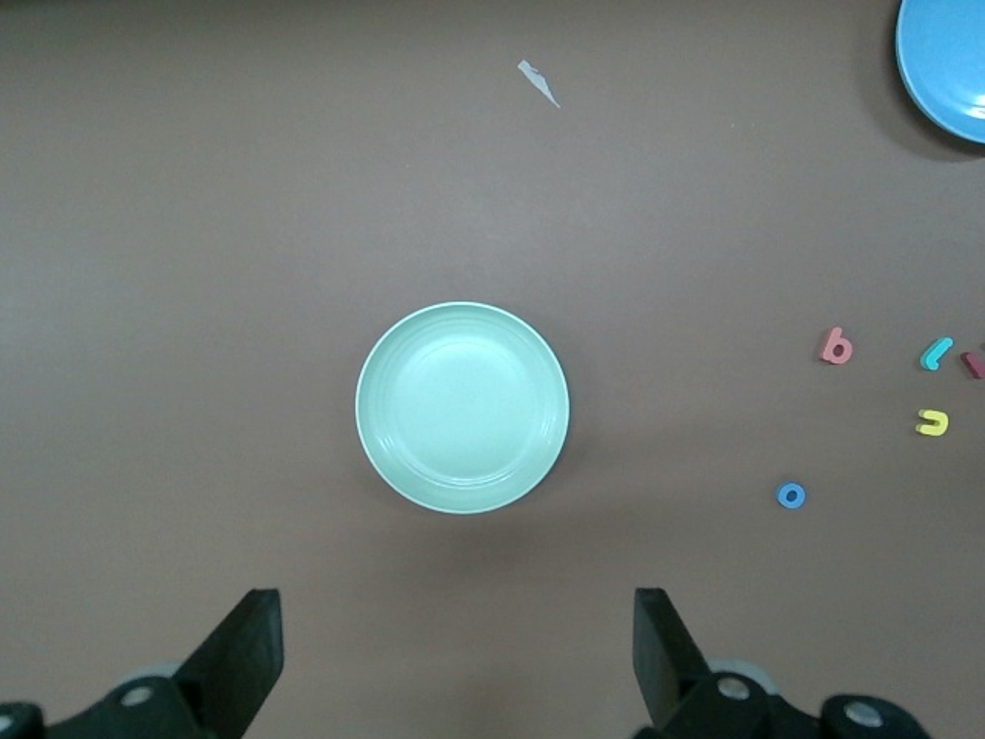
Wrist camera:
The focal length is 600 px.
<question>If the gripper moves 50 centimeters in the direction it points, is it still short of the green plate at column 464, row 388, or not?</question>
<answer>No</answer>
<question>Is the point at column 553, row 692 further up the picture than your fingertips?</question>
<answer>No</answer>
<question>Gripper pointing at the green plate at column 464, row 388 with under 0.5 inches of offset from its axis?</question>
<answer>No</answer>
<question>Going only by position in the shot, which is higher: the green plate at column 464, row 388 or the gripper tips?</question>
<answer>The green plate at column 464, row 388</answer>
